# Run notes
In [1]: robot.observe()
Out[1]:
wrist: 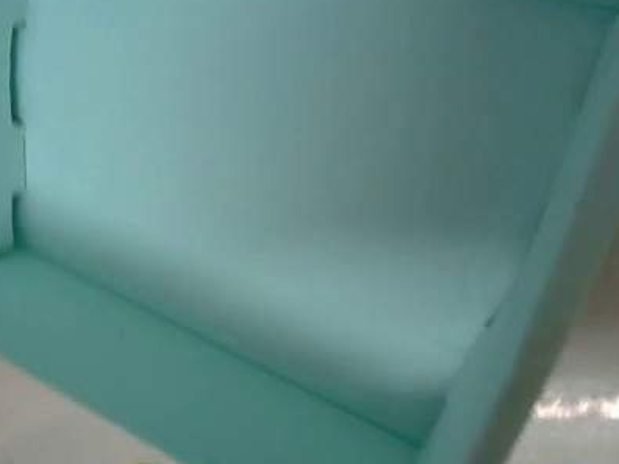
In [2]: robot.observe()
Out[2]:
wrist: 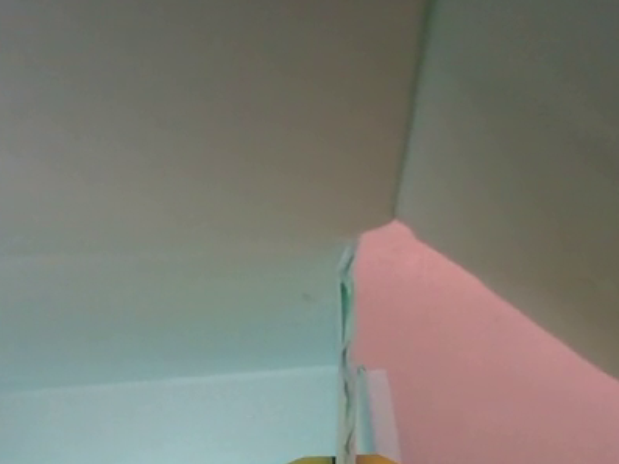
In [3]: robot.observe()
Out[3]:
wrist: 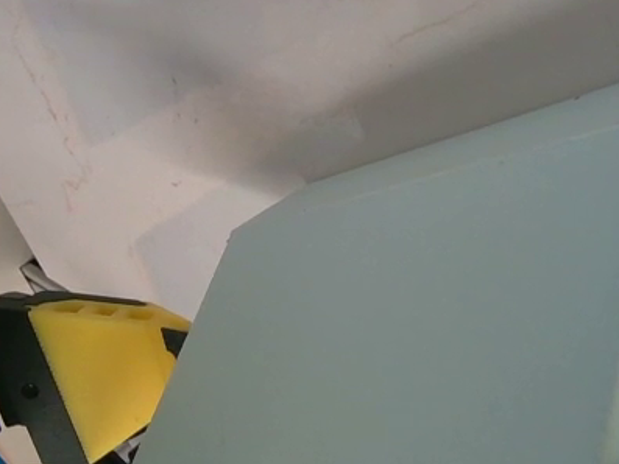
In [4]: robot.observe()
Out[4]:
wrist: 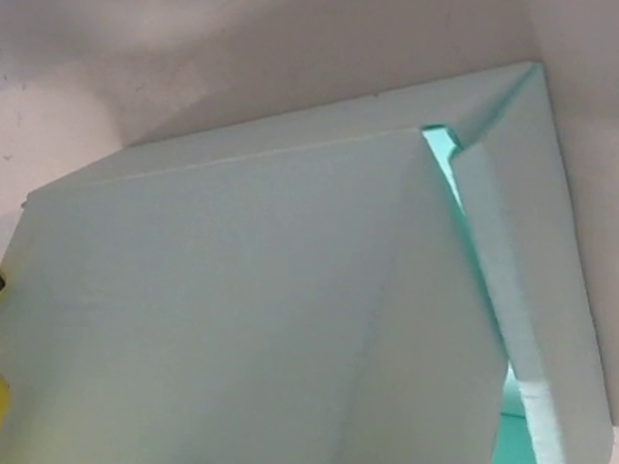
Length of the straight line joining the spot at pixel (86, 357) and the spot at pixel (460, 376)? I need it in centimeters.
Roughly 7.9cm.

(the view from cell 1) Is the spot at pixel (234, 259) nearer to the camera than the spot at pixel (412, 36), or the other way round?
Should be the spot at pixel (412, 36).

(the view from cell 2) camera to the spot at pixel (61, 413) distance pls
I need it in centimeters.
Around 13.8cm.

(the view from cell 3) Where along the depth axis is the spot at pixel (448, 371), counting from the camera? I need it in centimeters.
The spot at pixel (448, 371) sits about 10.0cm away.

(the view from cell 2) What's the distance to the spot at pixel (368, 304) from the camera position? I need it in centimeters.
Around 19.4cm.

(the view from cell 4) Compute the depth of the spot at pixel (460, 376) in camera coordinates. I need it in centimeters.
10.5cm from the camera.

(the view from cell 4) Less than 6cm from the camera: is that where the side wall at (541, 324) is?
no

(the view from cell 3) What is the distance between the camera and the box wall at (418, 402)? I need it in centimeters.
Around 10.0cm.

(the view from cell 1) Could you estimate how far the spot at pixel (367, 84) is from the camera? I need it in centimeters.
About 12.8cm.

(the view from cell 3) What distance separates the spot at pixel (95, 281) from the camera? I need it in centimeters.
Depth: 50.0cm.

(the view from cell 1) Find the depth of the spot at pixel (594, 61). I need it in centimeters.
I'd estimate 10.8cm.

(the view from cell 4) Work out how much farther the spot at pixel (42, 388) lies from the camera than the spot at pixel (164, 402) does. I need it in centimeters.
It's 2.7cm deeper.

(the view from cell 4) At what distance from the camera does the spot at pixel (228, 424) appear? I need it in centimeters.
That's 9.7cm.

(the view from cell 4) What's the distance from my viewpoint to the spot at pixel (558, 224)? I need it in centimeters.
I'd estimate 12.4cm.

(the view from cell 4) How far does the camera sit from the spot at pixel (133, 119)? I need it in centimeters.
It's roughly 20.8cm from the lens.

